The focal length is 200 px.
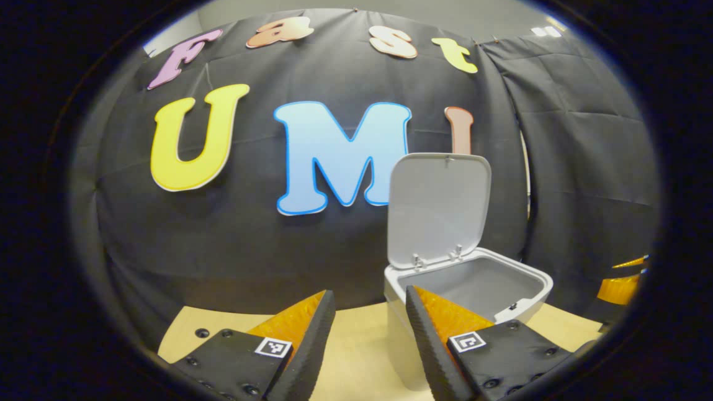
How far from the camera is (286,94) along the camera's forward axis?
44.0 centimetres

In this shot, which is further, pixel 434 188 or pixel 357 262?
pixel 357 262

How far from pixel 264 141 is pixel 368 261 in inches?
17.87

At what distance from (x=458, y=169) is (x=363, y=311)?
528 mm

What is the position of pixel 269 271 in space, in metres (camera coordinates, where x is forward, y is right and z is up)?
(0.468, -0.237, -0.215)

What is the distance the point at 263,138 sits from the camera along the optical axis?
43.9cm

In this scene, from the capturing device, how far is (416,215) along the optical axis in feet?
1.038

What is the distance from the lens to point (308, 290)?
498mm

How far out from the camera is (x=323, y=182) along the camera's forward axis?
1.613 ft

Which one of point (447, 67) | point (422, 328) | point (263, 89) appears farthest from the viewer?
point (447, 67)

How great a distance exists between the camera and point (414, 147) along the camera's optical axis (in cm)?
53.3

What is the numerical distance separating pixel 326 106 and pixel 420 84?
32.7cm

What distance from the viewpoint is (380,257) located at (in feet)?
1.723

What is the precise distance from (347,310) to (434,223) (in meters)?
0.441

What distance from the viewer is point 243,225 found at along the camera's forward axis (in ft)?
1.454

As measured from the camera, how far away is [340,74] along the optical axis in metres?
0.464

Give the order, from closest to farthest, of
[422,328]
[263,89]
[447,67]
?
[422,328] → [263,89] → [447,67]

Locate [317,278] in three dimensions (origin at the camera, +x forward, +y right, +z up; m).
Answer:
(0.501, -0.110, -0.242)

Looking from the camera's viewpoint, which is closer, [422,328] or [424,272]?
[422,328]

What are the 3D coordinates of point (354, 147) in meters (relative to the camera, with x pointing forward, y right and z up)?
(0.490, -0.007, 0.154)

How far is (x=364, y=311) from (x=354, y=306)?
0.039 m

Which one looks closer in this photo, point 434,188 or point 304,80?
point 434,188

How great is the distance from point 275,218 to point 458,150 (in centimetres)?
59.1
